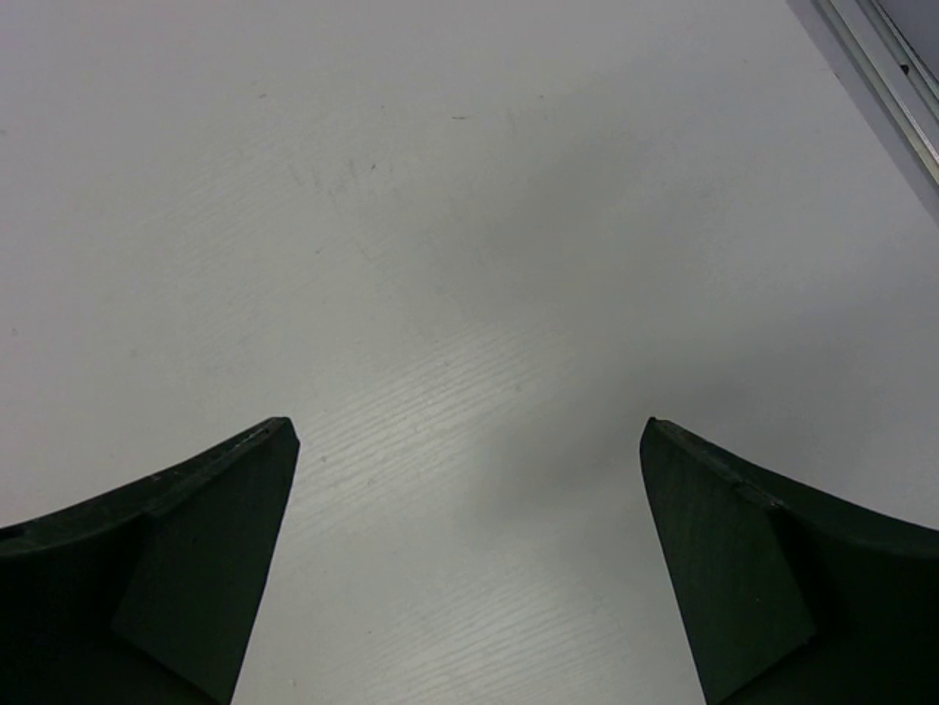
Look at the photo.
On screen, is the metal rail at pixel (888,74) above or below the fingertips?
Above

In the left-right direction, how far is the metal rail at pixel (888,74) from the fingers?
Right 231 mm

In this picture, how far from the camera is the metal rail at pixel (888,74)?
Around 313 mm

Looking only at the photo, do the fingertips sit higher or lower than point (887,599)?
Higher

